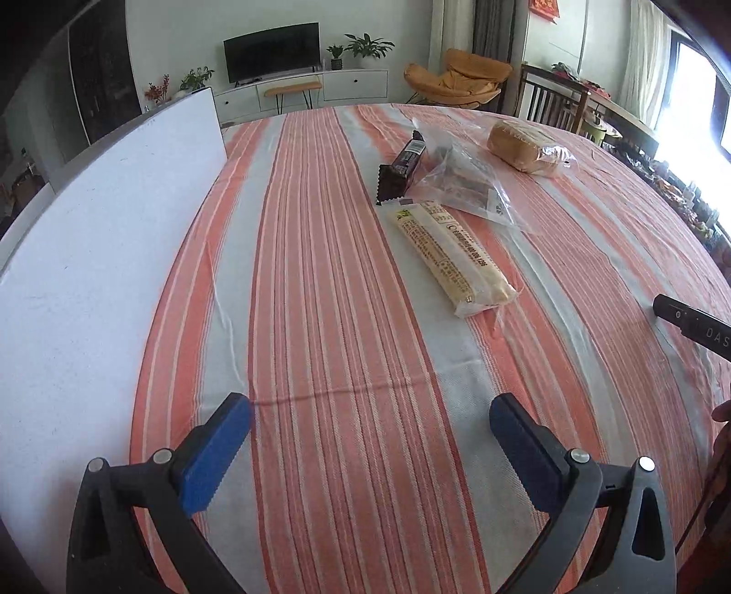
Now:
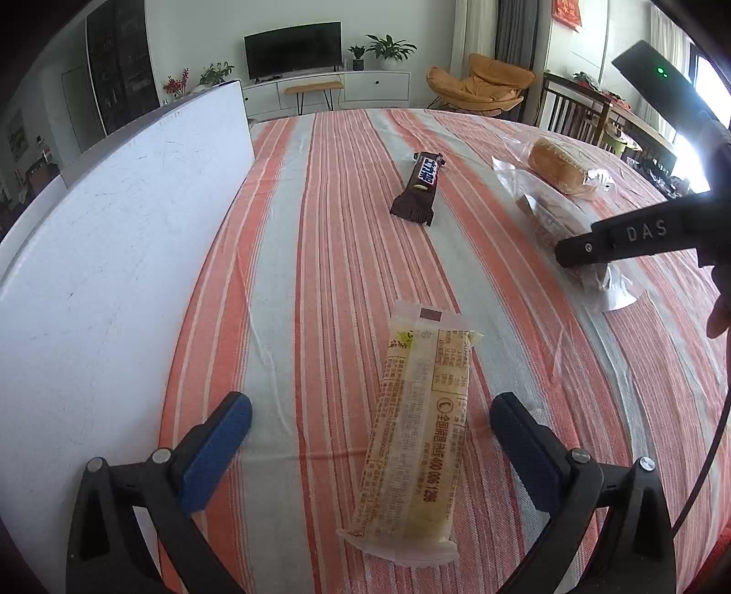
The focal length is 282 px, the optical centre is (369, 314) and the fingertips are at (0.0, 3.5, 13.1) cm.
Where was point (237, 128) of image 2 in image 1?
[209, 132]
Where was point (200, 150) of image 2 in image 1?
[175, 152]
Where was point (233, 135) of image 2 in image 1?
[205, 138]
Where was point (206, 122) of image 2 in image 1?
[179, 128]
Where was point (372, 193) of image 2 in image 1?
[329, 183]
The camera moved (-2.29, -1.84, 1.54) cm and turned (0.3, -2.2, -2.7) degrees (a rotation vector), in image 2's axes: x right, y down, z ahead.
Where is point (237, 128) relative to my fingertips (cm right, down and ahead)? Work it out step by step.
In image 1: (209, 132)
Lens distortion: too large to triangulate
Depth by eye ≈ 20.2 cm
Right of the camera ≈ -12.4 cm
Down from the camera ≈ -17.5 cm
From the fingertips = (right, down, depth) - fingertips = (-12.4, -17.5, 20.2) - (0.0, 3.5, 13.1) = (-12.4, -21.0, 7.1) cm
Would the fingertips close on that exact spot? no
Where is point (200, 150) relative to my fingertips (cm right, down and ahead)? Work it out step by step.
In image 1: (175, 152)
Lens distortion: too large to triangulate
Depth by eye ≈ 14.4 cm
Right of the camera ≈ -11.7 cm
Down from the camera ≈ -11.3 cm
From the fingertips = (right, down, depth) - fingertips = (-11.7, -11.3, 14.4) - (0.0, 3.5, 13.1) = (-11.7, -14.8, 1.3) cm
Would the fingertips close on that exact spot? no
